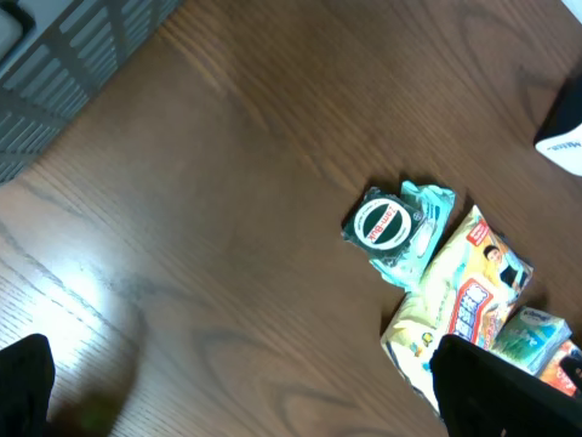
[INFO] the yellow snack bag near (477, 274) depth along approach from fingertips: 29.4 cm
[INFO] left or right from the jaws to the grey basket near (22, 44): Left
[INFO] the yellow snack bag side-to-side offset relative to the gripper: Right: 26.5 cm
